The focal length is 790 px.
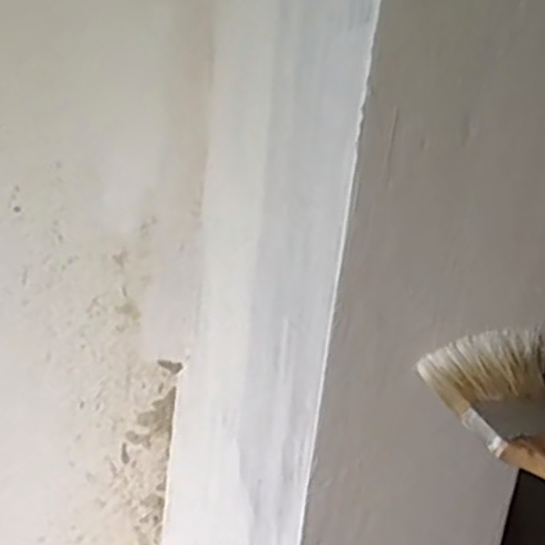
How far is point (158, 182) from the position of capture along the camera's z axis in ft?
4.324

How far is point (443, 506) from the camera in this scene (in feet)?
1.679

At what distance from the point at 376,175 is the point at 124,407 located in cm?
108.5

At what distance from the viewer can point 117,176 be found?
1316 mm

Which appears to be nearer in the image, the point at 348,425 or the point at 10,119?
the point at 348,425

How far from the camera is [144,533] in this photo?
1499mm

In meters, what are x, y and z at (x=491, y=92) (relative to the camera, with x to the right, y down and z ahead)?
(0.121, -0.098, 0.432)

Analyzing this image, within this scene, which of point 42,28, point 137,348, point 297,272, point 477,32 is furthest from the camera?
point 137,348

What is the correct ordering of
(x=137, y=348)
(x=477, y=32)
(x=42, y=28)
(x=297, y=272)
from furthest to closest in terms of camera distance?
(x=137, y=348) > (x=42, y=28) > (x=297, y=272) > (x=477, y=32)

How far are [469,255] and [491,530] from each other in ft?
0.673

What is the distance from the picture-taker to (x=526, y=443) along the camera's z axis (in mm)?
407

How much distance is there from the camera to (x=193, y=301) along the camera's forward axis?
1.370 meters

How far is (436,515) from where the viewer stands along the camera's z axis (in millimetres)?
513

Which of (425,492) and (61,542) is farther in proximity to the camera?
(61,542)

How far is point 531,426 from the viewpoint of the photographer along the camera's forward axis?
429 millimetres

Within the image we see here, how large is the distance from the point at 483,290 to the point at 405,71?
0.444 feet

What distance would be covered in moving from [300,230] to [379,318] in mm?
121

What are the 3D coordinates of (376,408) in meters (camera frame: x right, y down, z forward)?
(0.065, 0.085, 0.480)

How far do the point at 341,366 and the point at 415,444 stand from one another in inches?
3.08

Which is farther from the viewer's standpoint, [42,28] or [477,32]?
[42,28]

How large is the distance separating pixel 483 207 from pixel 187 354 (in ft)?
3.328

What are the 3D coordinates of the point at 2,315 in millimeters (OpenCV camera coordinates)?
(-436, 74, 1347)

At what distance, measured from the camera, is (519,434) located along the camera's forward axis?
414mm
